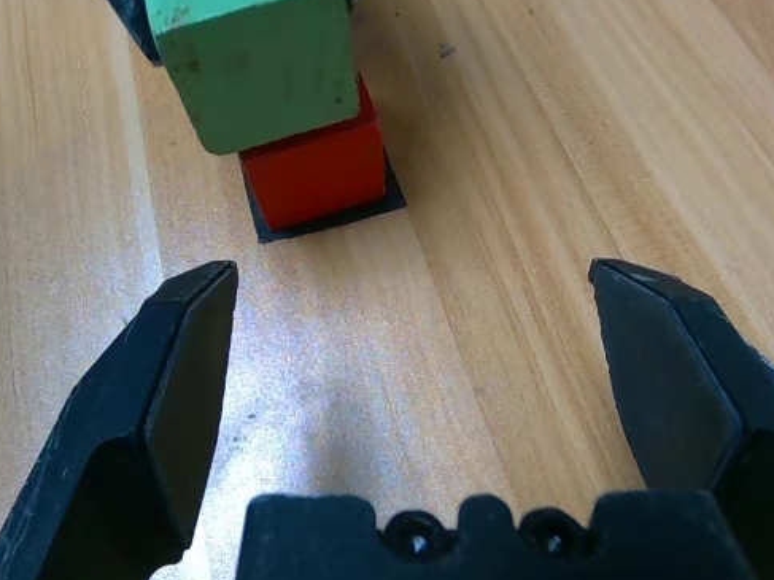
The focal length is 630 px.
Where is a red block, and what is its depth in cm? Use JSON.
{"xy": [318, 174], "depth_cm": 18.3}
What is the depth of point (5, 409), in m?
0.18
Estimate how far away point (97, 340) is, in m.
0.19
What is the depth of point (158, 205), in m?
0.21
